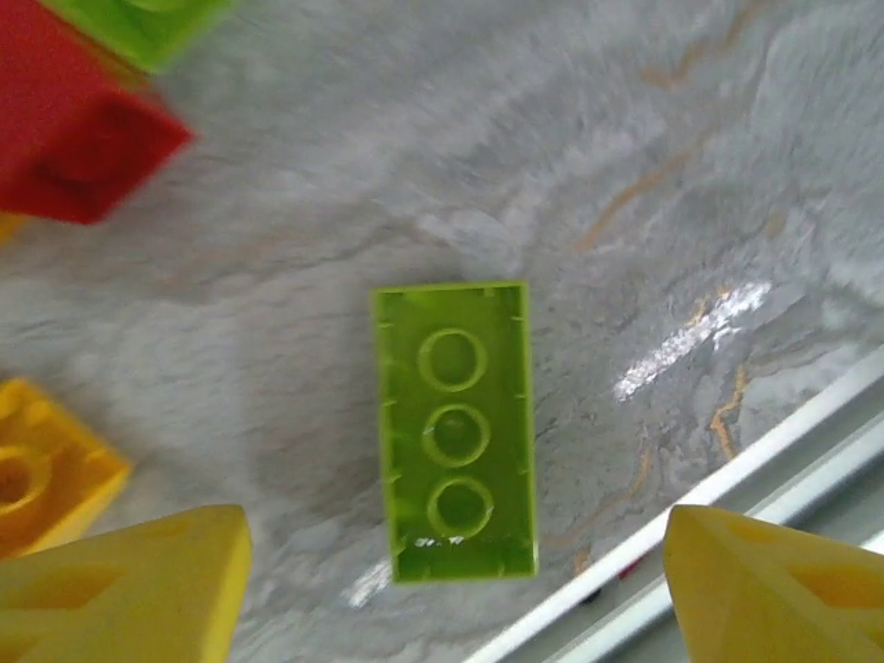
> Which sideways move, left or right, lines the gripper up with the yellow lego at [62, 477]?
left
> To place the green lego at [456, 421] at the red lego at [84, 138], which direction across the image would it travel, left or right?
left
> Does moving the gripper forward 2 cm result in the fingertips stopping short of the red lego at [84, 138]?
yes
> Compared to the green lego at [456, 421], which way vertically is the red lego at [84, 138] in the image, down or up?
up
